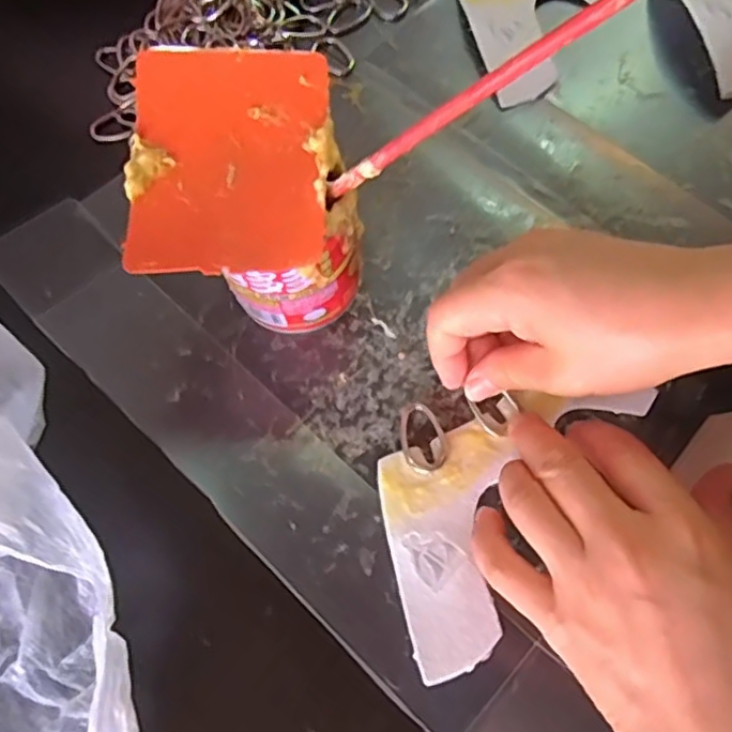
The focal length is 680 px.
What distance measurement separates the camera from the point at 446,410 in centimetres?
31.3

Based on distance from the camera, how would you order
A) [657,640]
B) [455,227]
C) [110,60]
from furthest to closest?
1. [110,60]
2. [455,227]
3. [657,640]

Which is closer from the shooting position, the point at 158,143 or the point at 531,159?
the point at 158,143

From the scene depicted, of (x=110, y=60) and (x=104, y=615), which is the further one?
(x=110, y=60)

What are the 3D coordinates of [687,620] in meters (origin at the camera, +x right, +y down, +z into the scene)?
(0.102, 0.080, 0.209)

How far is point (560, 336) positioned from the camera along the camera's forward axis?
24.8 cm

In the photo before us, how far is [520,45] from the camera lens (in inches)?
14.81

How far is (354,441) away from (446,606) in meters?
0.083

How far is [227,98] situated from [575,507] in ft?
0.711

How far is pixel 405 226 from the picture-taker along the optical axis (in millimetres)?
348

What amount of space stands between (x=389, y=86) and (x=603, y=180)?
12.9cm

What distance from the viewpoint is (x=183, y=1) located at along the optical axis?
0.391 metres

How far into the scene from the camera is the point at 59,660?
275 mm

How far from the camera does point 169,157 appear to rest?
28.4 centimetres

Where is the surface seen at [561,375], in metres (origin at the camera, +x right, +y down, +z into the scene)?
(0.075, 0.004, 0.257)

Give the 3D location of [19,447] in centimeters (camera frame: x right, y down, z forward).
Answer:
(-13.7, 3.3, 27.2)

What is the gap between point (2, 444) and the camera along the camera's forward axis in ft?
0.881

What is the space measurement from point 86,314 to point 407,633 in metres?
0.212

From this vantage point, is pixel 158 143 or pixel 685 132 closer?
pixel 158 143

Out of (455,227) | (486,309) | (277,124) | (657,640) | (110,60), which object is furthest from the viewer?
(110,60)

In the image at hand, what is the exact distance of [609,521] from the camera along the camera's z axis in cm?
22.8

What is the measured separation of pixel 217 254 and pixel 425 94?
17.7 centimetres
